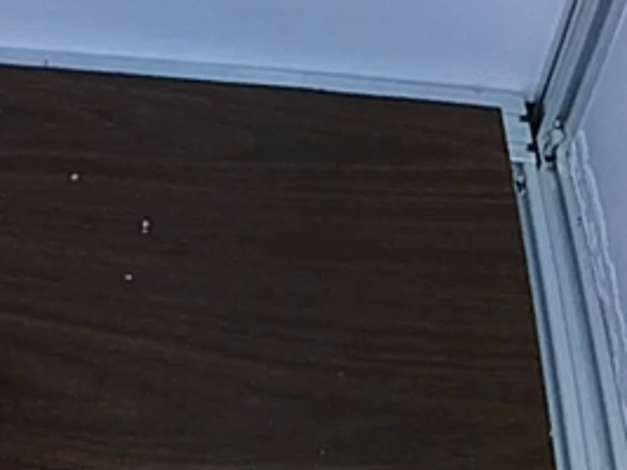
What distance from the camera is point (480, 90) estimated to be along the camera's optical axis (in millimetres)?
550

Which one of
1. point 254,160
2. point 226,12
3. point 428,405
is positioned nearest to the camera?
point 428,405

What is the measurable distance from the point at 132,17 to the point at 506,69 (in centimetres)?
26.4

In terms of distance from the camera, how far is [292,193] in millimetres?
467

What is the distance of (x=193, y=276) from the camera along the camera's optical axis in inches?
16.68

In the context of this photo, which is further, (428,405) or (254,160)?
(254,160)

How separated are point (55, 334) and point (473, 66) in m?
0.332

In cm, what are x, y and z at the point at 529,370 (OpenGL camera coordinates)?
(11.1, -7.1, -40.0)

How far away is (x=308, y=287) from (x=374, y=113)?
0.487ft

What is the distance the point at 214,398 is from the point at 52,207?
0.153 metres

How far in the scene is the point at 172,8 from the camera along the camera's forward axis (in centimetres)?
52.0

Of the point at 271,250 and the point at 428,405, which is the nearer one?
the point at 428,405

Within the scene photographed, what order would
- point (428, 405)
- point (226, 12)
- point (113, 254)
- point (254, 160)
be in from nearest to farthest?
1. point (428, 405)
2. point (113, 254)
3. point (254, 160)
4. point (226, 12)

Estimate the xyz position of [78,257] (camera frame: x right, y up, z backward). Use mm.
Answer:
(-128, -14, -425)

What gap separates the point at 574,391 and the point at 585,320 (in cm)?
5.7

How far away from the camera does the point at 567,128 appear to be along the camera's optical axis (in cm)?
53.1

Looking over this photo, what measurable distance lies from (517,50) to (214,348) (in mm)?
296

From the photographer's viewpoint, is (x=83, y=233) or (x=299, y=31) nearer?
(x=83, y=233)

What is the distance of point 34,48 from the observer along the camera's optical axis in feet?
1.785

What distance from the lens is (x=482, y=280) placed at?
0.436m

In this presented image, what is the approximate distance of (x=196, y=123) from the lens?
49.9 cm

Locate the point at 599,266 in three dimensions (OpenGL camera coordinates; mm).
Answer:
(174, -21, -465)

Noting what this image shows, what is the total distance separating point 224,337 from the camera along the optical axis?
401 millimetres
